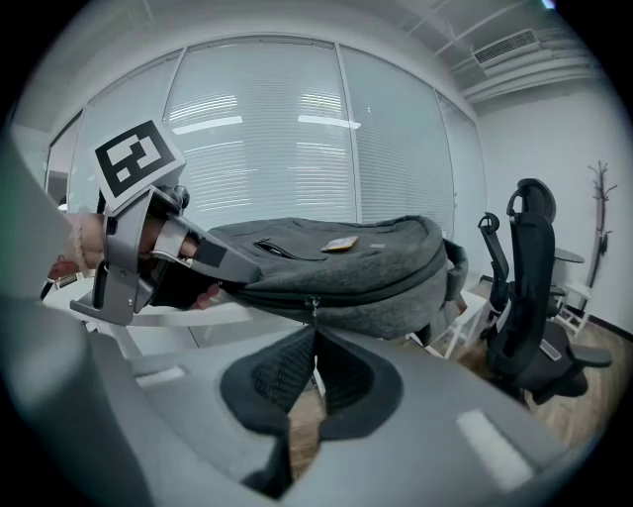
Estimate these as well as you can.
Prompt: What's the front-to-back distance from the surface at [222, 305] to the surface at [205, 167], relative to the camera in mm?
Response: It's 436 mm farther away.

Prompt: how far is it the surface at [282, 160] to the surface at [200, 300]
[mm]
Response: Approximately 762 mm.

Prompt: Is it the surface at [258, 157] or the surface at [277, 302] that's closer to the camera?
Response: Should be the surface at [277, 302].

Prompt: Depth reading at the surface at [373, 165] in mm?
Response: Somewhere near 801 mm.

